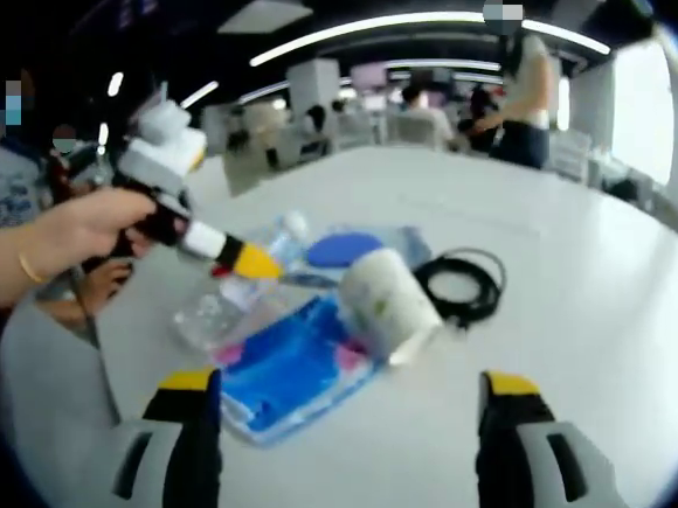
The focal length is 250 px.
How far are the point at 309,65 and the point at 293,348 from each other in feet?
16.985

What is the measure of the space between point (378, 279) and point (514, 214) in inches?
15.58

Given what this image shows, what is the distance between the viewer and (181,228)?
0.164 m

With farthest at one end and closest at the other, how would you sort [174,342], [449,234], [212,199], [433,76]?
1. [433,76]
2. [212,199]
3. [449,234]
4. [174,342]

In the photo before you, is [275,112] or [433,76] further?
[275,112]

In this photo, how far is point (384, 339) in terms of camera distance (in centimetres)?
17.8

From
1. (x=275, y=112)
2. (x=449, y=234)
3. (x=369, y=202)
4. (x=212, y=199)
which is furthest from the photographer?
(x=275, y=112)

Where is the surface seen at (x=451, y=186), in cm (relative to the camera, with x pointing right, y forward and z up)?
(27.3, 54.5, 16.7)

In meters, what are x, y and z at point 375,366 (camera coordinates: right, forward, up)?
(0.031, 0.192, -0.094)

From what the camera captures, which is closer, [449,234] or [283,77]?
[449,234]

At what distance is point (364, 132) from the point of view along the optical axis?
105.29 inches

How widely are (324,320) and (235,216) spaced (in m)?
0.413

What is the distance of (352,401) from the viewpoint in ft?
0.564

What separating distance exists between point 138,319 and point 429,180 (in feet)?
2.249

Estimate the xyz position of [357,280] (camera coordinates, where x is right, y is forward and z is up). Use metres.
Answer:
(0.015, 0.206, -0.022)

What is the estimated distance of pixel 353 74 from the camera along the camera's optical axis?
2.799m

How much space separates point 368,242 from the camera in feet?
1.123

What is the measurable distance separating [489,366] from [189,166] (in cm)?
31.4

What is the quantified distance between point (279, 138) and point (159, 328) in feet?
14.362

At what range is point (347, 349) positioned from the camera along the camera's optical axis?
20.8cm

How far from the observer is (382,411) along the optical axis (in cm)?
16.1

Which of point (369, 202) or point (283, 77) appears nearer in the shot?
point (369, 202)

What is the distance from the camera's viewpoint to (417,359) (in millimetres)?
197
